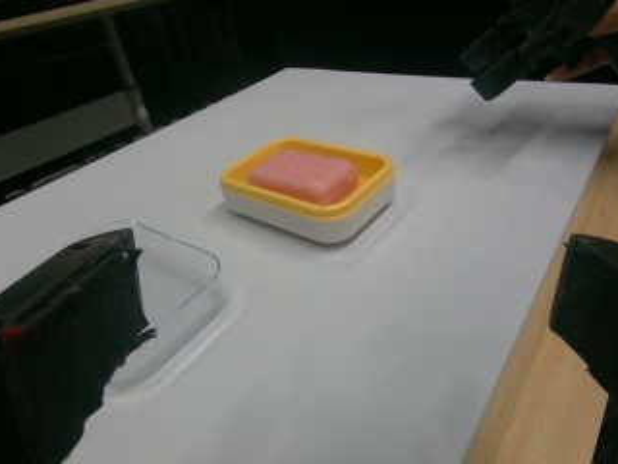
[request] What is the distance between the camera and the point at (194, 124)? A rough figure will do. Don't use digits.
[reply] five hundred seventy-four millimetres
[request] Roughly how much farther back than the point at (49, 306) is the soap dish located at (308, 190)? A rough figure will do. Don't use digits.
[reply] two hundred forty-five millimetres
[request] Please give distance of the soap dish located at (308, 190) from the point at (420, 70). A rough figure will do. Don't use digits.
[reply] six hundred fifty-eight millimetres
[request] The point at (145, 383) or the point at (516, 240): which one is farther away from the camera?
[reply] the point at (516, 240)
